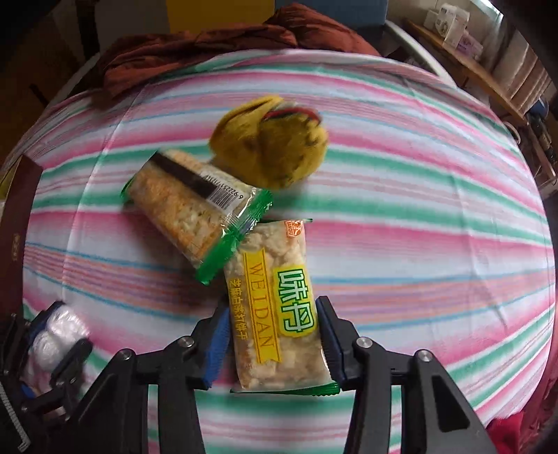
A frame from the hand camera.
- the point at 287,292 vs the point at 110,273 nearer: the point at 287,292
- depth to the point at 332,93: 174 mm
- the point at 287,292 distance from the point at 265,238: 31 mm
